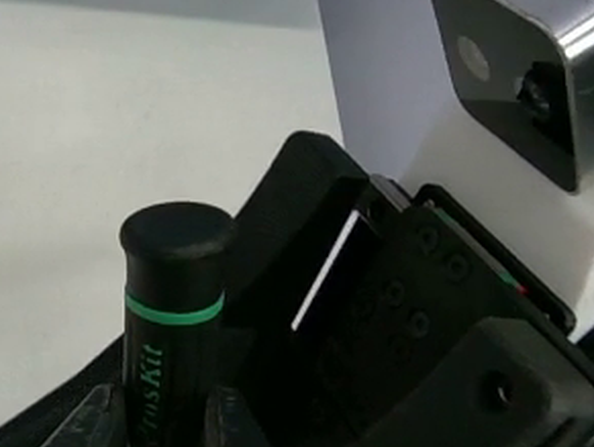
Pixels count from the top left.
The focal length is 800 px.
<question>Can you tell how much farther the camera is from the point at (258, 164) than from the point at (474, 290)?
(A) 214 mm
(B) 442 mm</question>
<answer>B</answer>
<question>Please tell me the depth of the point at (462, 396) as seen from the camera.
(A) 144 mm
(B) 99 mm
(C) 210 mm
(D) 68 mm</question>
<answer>A</answer>
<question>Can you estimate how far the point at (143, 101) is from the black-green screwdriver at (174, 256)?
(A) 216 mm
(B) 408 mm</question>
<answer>B</answer>
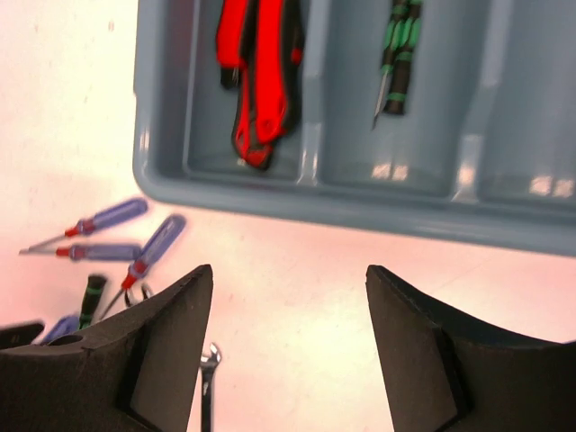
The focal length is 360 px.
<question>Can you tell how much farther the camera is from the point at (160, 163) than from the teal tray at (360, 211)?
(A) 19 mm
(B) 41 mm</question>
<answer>B</answer>
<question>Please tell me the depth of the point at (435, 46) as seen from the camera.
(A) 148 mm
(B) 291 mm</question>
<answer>B</answer>
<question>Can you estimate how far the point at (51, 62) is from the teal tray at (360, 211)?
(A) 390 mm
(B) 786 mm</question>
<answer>A</answer>
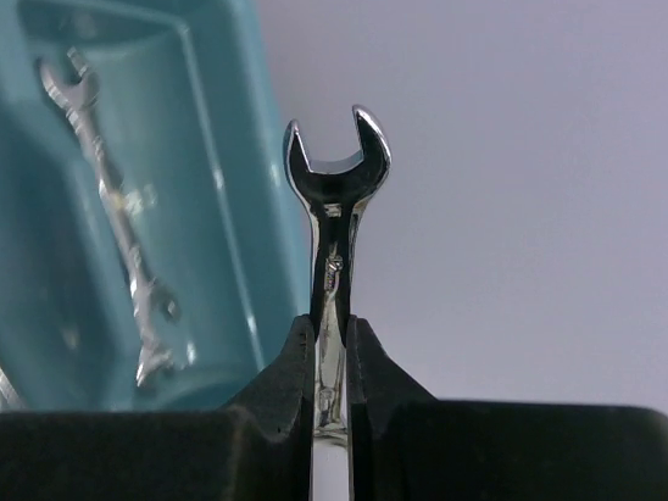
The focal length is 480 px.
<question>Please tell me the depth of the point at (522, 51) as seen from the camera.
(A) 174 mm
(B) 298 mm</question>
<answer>B</answer>
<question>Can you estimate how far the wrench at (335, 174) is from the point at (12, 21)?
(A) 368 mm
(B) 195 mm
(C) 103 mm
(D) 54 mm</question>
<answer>B</answer>
